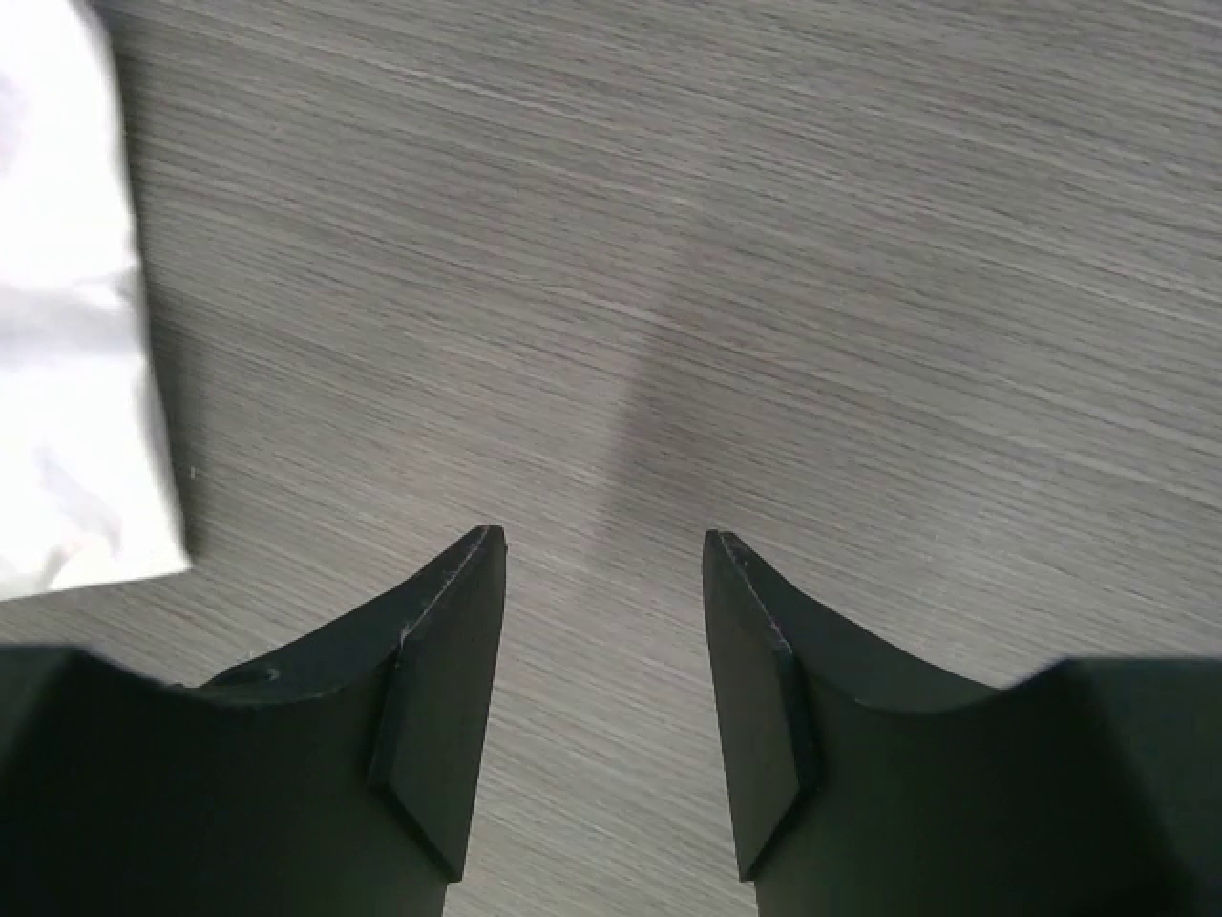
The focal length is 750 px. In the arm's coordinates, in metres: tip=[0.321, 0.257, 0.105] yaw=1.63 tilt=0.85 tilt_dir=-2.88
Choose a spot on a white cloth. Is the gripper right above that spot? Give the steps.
White cloth: pixel (86, 491)
Going straight down, the gripper lands at: (668, 503)
Offset right in the picture ≈ -0.191 m
Offset up in the picture ≈ 0.000 m
Picture right, in the arm's axes = (cos(yaw), sin(yaw)) = (cos(1.63), sin(1.63)) = (-0.059, 0.998)
Picture up, in the arm's axes = (-sin(yaw), cos(yaw)) = (-0.998, -0.059)
Move = offset right × picture right + offset up × picture up = -0.191 × (-0.059, 0.998) + 0.000 × (-0.998, -0.059) = (0.011, -0.191) m
New position = tip + move = (0.321, 0.257) + (0.011, -0.191) = (0.332, 0.066) m
Length of the move = √(0.011² + (-0.191)²) = 0.191 m
Lined up (within 0.02 m)? 0.191 ≥ 0.02, so no
